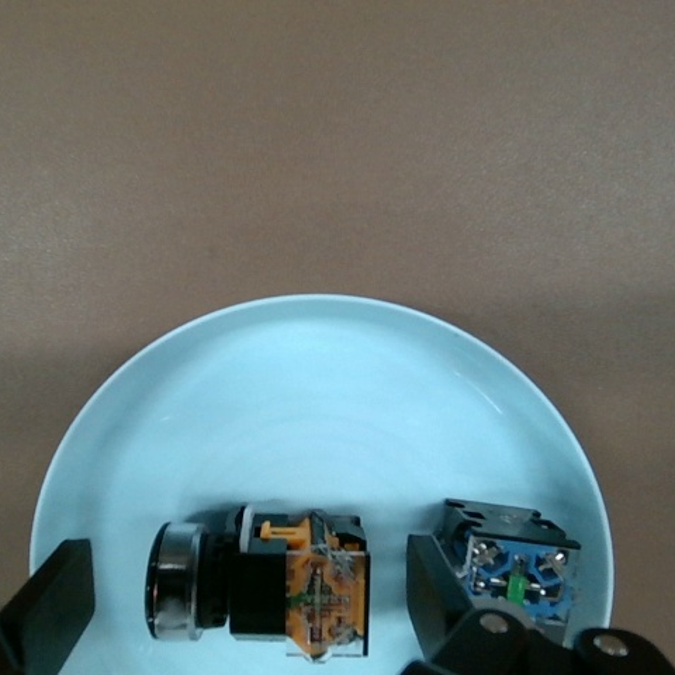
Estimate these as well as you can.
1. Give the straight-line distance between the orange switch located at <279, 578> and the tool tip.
Estimated at 12 millimetres.
